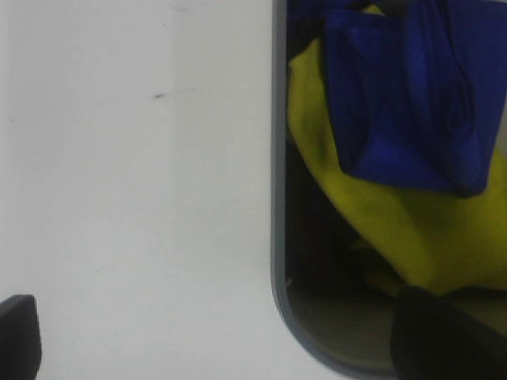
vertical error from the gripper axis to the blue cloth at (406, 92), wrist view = 1.1 inches up.
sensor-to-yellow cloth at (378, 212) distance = 13.6 inches.
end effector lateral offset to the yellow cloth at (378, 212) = 5.0 inches right.
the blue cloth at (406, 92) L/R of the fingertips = Right.
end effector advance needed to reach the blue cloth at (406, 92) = 9.3 inches.
